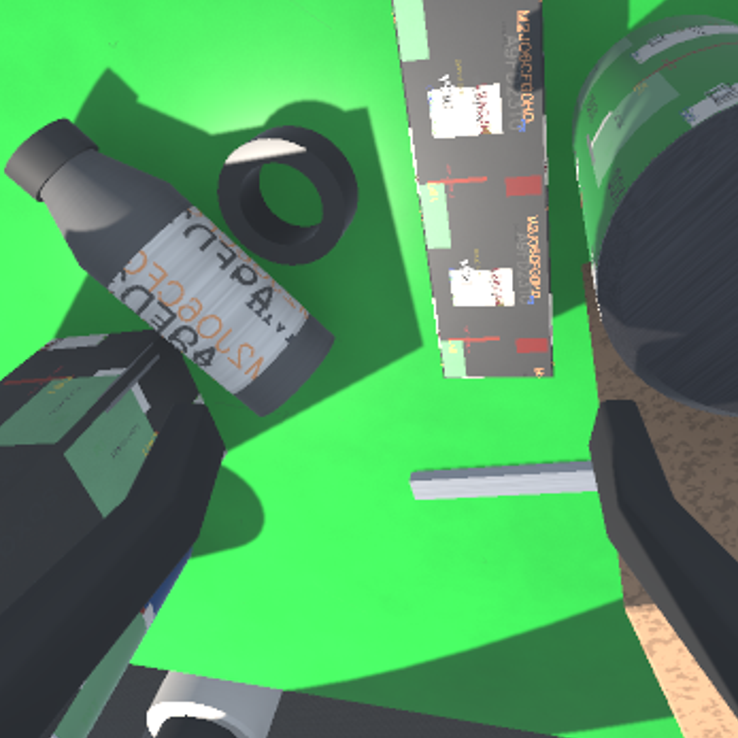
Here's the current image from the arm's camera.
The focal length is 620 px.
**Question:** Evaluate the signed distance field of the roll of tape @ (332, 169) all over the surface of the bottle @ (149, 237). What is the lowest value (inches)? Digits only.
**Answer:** 0.2

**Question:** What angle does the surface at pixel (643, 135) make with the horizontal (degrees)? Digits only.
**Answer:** 90

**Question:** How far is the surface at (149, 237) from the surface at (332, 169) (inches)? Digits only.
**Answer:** 2.7

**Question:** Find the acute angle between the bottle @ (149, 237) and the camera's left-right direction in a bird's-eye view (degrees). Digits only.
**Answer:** 43

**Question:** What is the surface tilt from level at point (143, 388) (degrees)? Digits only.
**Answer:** 90

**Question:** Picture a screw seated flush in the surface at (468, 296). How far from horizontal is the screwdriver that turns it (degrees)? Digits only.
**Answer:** 90

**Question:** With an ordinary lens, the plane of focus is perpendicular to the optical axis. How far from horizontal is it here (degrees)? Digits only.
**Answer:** 38

